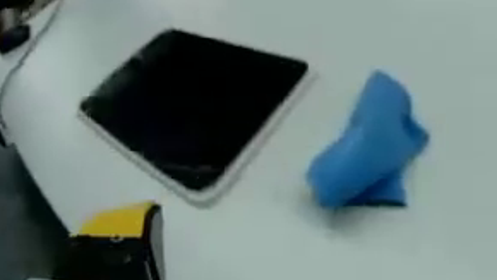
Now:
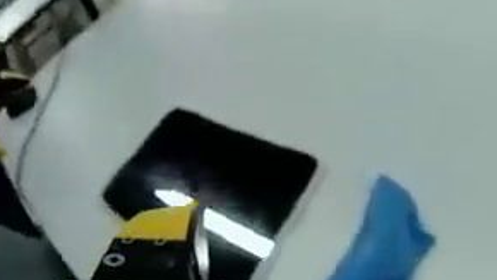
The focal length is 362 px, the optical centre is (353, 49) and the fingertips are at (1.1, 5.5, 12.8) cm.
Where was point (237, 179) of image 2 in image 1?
[223, 83]
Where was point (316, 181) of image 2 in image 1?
[304, 84]
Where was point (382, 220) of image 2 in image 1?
[373, 112]
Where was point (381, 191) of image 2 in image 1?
[374, 84]
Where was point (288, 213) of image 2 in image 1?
[272, 112]
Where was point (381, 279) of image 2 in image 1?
[368, 172]
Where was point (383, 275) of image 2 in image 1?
[370, 169]
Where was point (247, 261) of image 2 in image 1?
[222, 156]
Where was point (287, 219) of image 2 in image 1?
[270, 117]
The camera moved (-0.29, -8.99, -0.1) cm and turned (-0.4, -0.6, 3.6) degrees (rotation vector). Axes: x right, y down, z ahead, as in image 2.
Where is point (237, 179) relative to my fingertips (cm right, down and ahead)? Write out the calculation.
In image 1: (223, 83)
Lens distortion: too large to triangulate
Depth ≈ 32.7 cm
Right of the camera ≈ -11.5 cm
Down from the camera ≈ 12.8 cm
Offset = (right, down, depth) - fingertips = (-11.5, 12.8, 32.7) - (1.1, 5.5, 12.8) = (-12.6, 7.3, 19.9) cm
Between the fingers? no
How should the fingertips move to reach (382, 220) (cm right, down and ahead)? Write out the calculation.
In image 1: (373, 112)
Lens distortion: too large to triangulate
Depth ≈ 24.8 cm
Right of the camera ≈ 2.1 cm
Down from the camera ≈ 12.8 cm
Offset = (right, down, depth) - fingertips = (2.1, 12.8, 24.8) - (1.1, 5.5, 12.8) = (1.0, 7.3, 12.0) cm
Between the fingers? no
